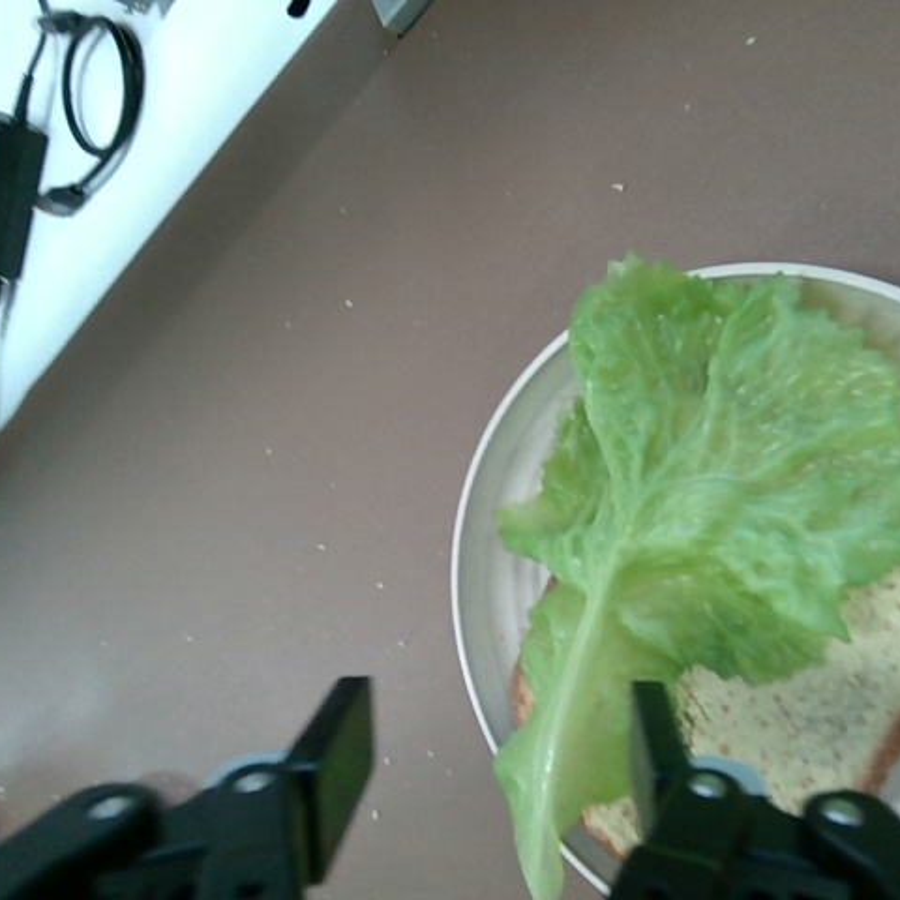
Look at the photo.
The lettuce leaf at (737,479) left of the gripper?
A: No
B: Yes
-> A: No
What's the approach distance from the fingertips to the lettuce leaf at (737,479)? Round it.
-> 3 centimeters.
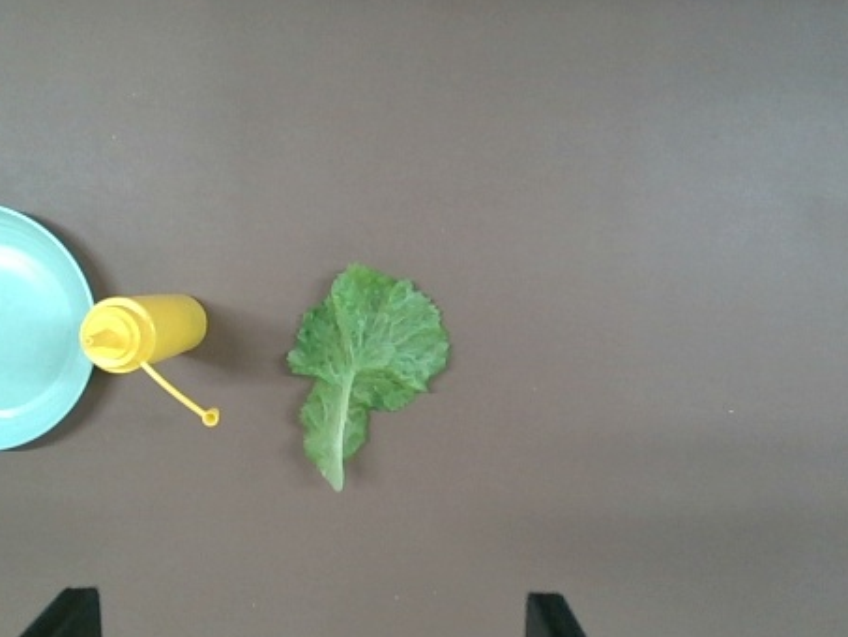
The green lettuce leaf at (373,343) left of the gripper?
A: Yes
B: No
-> B: No
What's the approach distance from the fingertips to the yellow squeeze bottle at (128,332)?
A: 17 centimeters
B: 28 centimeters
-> B: 28 centimeters
